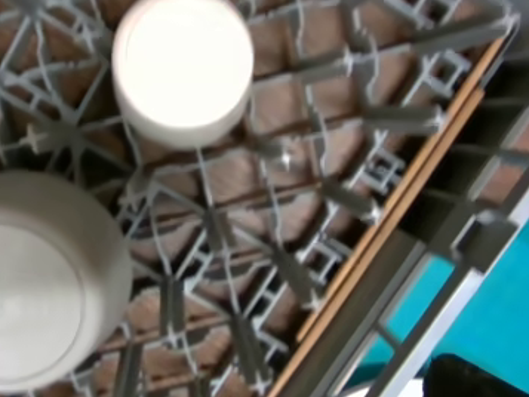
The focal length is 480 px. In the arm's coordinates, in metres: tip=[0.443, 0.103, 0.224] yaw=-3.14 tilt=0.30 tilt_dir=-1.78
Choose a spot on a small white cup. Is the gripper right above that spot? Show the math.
Small white cup: pixel (18, 274)
Where the gripper would land: (172, 200)
Error right in the image ≈ -0.074 m
Error up in the image ≈ -0.022 m
Image right, in the arm's axes = (cos(yaw), sin(yaw)) = (cos(-3.14), sin(-3.14)) = (-1.000, -0.002)
Image up, in the arm's axes = (-sin(yaw), cos(yaw)) = (0.002, -1.000)
Move = error right × image right + error up × image up = -0.074 × (-1.000, -0.002) + (-0.022) × (0.002, -1.000) = (0.074, 0.022) m
Goal = tip + move = (0.443, 0.103) + (0.074, 0.022) = (0.517, 0.125) m
Distance to move = √(0.074² + 0.022²) = 0.077 m
Lined up (within 0.02 m)? 0.077 ≥ 0.02, so no
